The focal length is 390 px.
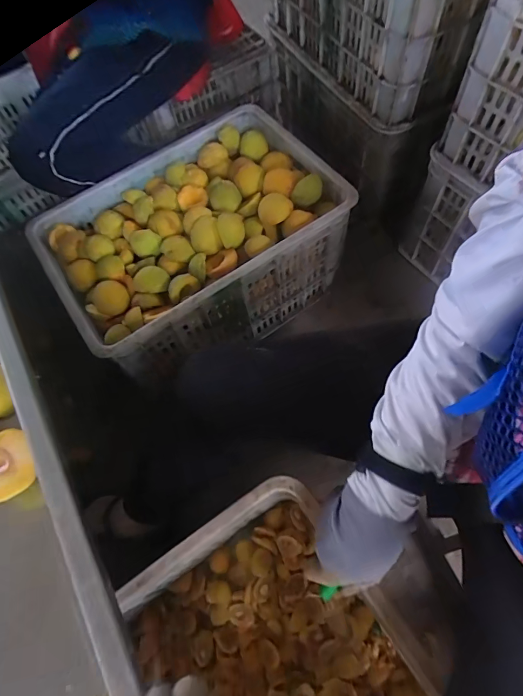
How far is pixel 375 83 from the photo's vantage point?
2.269 feet

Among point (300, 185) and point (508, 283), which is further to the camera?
point (300, 185)

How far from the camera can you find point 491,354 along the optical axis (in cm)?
29.9

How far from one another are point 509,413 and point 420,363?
0.12 metres

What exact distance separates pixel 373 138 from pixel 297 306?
383 mm

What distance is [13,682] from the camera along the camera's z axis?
32.7 cm

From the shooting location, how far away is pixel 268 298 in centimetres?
76.3

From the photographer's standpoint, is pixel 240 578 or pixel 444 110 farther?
pixel 444 110

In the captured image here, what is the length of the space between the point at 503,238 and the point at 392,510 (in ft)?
0.76

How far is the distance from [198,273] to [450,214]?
48.5 cm

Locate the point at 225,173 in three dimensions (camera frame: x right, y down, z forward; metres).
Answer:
(-0.073, -0.355, 0.792)

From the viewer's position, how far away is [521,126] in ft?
1.83

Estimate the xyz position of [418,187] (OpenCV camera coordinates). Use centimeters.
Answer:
(34.9, -35.7, 86.6)

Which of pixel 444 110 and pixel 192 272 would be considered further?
pixel 444 110

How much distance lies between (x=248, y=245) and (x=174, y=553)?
1.593ft

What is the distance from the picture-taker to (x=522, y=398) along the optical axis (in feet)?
0.70

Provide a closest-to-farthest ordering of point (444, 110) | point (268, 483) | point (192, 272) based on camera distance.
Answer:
point (268, 483) < point (192, 272) < point (444, 110)

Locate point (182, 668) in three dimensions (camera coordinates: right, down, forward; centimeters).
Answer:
(-11.6, 47.1, 57.3)

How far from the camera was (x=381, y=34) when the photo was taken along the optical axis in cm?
61.9

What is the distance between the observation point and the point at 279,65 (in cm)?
85.1

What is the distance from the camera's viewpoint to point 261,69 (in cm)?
81.9

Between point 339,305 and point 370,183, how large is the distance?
277 mm

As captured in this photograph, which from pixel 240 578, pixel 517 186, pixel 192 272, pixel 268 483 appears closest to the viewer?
pixel 517 186
